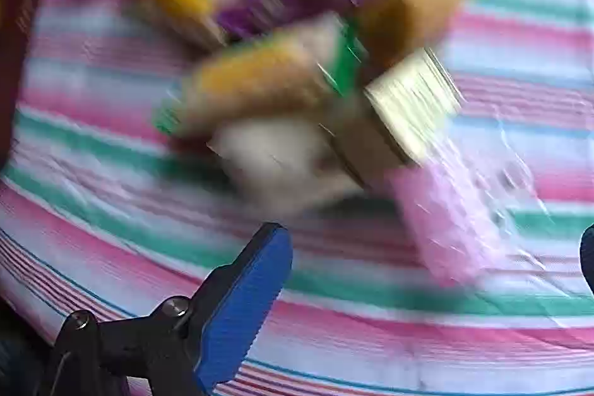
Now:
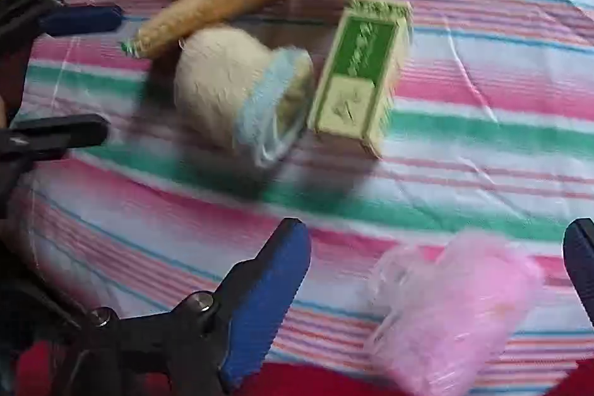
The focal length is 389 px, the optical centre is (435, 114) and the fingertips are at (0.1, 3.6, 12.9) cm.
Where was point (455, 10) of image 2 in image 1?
[504, 97]
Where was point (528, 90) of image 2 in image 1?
[573, 181]
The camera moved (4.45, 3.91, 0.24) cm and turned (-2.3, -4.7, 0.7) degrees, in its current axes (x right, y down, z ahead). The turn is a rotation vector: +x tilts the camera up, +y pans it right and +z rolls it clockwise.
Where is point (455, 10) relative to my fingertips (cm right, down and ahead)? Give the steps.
In image 1: (504, 97)
Lens distortion: small
With the camera's turn undone = (504, 97) rotated by (2.3, 4.7, -0.7) degrees = (537, 80)
Disparity in x = 537 - 455 = 82 px
Pixels from centre = 537 - 435 = 102 px
Depth = (focal length × move right - pixels from centre × move ahead) / disparity = (389 × 4.45 - 102 × 0.24) / 82 = (1731.05 - 24.48) / 82 = 1706.57 / 82 = 20.8 cm
Right of the camera = (x - centre x) × depth / focal length = (455 - 435) × 20.8 / 389 = 1.1 cm
Down from the camera = (y - centre y) × depth / focal length = (10 - 114) × 20.8 / 389 = -5.6 cm
Offset = (right, down, depth) - fingertips = (1.1, -5.6, 20.8) - (0.1, 3.6, 12.9) = (1.0, -9.2, 7.9) cm
Is that point where the fingertips would close? no
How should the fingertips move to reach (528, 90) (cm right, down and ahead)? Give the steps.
In image 1: (573, 181)
Lens distortion: too large to triangulate
Depth ≈ 19.0 cm
Right of the camera = (x - centre x) × depth / focal length = (528 - 435) × 19.0 / 389 = 4.5 cm
Down from the camera = (y - centre y) × depth / focal length = (90 - 114) × 19.0 / 389 = -1.2 cm
Offset = (right, down, depth) - fingertips = (4.5, -1.2, 19.0) - (0.1, 3.6, 12.9) = (4.4, -4.8, 6.1) cm
Is that point where the fingertips would close? no
